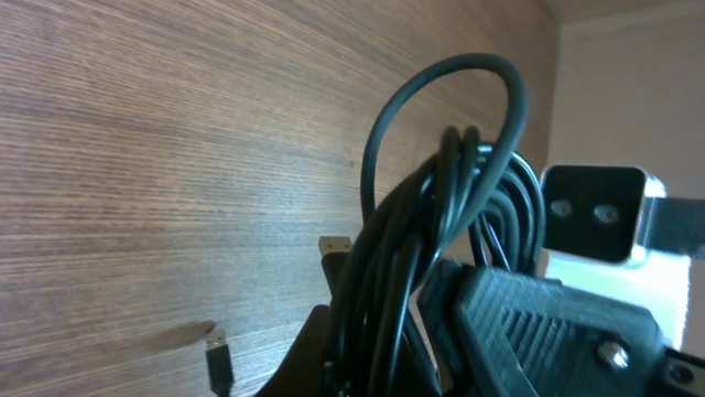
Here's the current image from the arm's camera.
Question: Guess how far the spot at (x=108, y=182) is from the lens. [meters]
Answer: 0.191 metres

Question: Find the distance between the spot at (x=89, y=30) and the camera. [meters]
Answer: 0.179 metres

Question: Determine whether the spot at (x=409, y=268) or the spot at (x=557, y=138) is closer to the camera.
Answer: the spot at (x=409, y=268)

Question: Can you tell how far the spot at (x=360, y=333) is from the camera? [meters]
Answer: 0.079 metres

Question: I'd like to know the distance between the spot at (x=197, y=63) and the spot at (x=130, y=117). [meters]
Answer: 0.052 metres

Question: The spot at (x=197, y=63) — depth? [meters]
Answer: 0.218 metres

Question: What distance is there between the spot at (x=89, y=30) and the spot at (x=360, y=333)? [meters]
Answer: 0.204 metres

